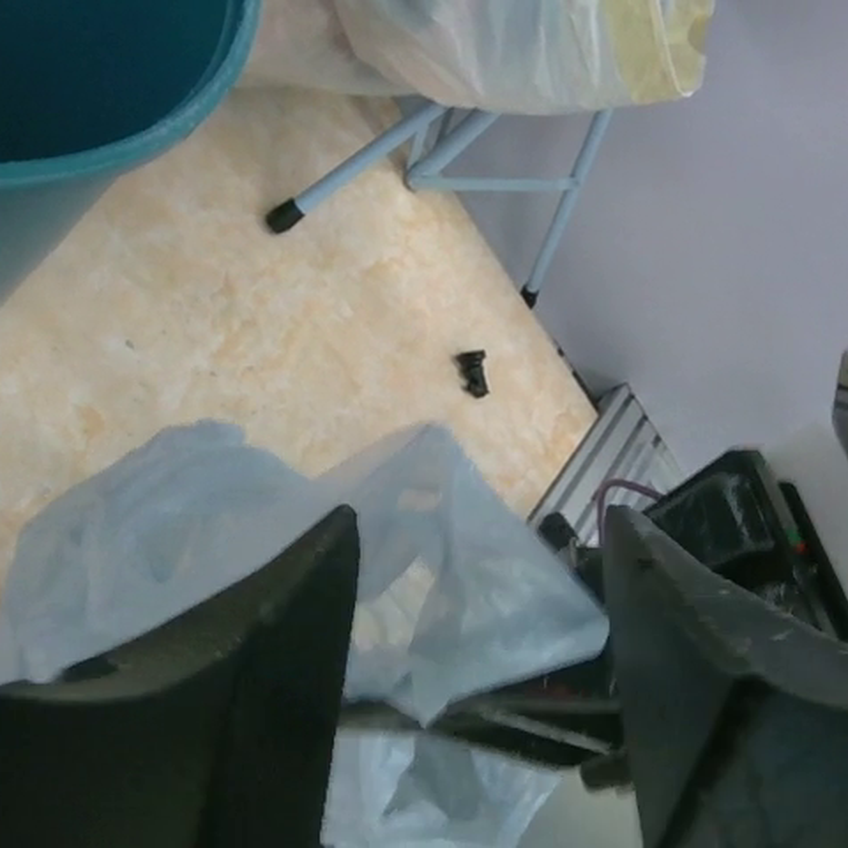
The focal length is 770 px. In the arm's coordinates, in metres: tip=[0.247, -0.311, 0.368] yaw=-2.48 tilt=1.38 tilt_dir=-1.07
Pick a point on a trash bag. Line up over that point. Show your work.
Trash bag: pixel (522, 57)
Where the gripper would land: (23, 686)
Gap right in the image ~ 0.095 m
Gap up in the image ~ 0.286 m
Image right, in the arm's axes = (cos(yaw), sin(yaw)) = (cos(-2.48), sin(-2.48)) = (-0.789, -0.614)
Image up, in the arm's axes = (-sin(yaw), cos(yaw)) = (0.614, -0.789)
Move = gap right * image right + gap up * image up = 0.095 * (-0.789, -0.614) + 0.286 * (0.614, -0.789) = (0.101, -0.284) m
Target = tip + move = (0.247, -0.311) + (0.101, -0.284) = (0.348, -0.595) m
Length of the move = sqrt(0.101**2 + (-0.284)**2) = 0.301 m
Lined up before moving (within 0.02 m)? 0.301 >= 0.02, so no
